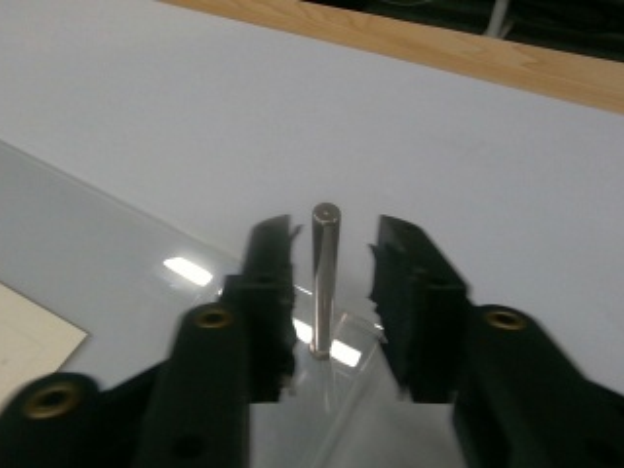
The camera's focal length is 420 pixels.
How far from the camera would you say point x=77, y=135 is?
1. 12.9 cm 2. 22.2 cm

2. 22.2 cm

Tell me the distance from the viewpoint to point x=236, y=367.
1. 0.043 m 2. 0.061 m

2. 0.061 m

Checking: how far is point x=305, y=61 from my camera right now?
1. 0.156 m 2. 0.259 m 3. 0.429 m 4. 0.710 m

2. 0.259 m

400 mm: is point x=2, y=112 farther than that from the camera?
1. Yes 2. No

2. No

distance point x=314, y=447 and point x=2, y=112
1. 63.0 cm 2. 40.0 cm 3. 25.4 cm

3. 25.4 cm

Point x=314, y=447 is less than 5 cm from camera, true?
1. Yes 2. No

2. No

